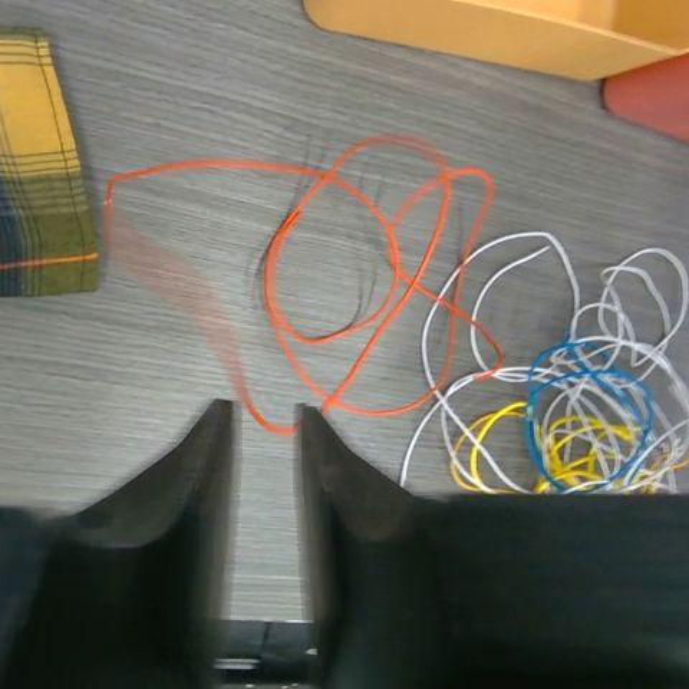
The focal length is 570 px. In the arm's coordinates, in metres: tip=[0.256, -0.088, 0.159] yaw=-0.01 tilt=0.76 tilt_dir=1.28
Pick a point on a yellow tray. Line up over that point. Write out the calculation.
Yellow tray: pixel (577, 39)
Spot straight below the gripper: (195, 341)
Offset right in the image ≈ 0.169 m
Offset up in the image ≈ 0.141 m
Image right, in the arm's axes = (cos(yaw), sin(yaw)) = (cos(-0.01), sin(-0.01)) = (1.000, -0.010)
Image up, in the arm's axes = (-sin(yaw), cos(yaw)) = (0.010, 1.000)
Move = offset right × image right + offset up × image up = 0.169 × (1.000, -0.010) + 0.141 × (0.010, 1.000) = (0.170, 0.139) m
Goal = tip + move = (0.256, -0.088) + (0.170, 0.139) = (0.426, 0.051) m
Distance to move = √(0.170² + 0.139²) = 0.220 m
Lined up before the move (within 0.02 m)? 0.220 ≥ 0.02, so no
